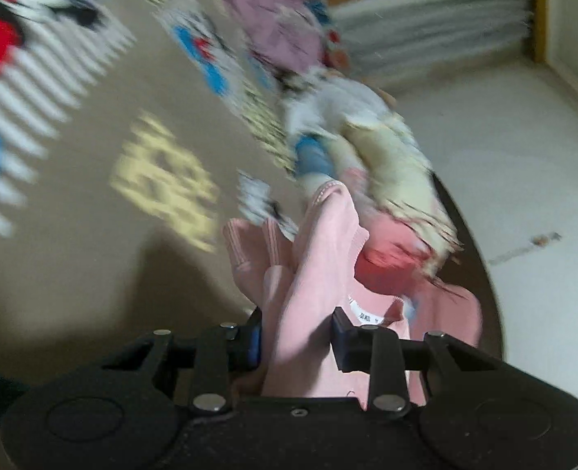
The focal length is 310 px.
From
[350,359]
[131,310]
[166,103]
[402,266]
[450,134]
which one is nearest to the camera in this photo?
[350,359]

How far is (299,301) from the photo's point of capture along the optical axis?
0.462ft

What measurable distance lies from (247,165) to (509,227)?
1259mm

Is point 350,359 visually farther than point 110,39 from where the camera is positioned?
No

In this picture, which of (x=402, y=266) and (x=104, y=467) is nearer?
(x=104, y=467)

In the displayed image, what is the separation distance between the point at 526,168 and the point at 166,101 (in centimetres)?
166.6

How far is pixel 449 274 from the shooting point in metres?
1.129

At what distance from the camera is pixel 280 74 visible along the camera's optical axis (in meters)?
1.250

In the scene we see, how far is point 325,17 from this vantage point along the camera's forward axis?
1.332 metres

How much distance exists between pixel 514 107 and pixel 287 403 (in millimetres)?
2097

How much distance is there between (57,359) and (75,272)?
6.6cm

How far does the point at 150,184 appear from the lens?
0.298m

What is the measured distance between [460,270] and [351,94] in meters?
0.849

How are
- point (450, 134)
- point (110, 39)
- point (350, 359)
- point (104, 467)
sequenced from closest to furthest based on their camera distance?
1. point (104, 467)
2. point (350, 359)
3. point (110, 39)
4. point (450, 134)

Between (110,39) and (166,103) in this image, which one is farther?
(166,103)

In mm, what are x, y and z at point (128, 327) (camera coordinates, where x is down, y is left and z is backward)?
(73, 129, -212)

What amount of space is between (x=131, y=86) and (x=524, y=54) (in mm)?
2565

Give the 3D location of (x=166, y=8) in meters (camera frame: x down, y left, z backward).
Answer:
(-0.457, 0.251, -0.451)

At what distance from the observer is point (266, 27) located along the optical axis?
107.4cm

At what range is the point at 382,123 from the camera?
943 mm

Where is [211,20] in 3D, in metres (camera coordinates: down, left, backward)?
(-0.624, 0.232, -0.704)

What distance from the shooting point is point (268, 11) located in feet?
3.548

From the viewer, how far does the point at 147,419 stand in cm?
4.9
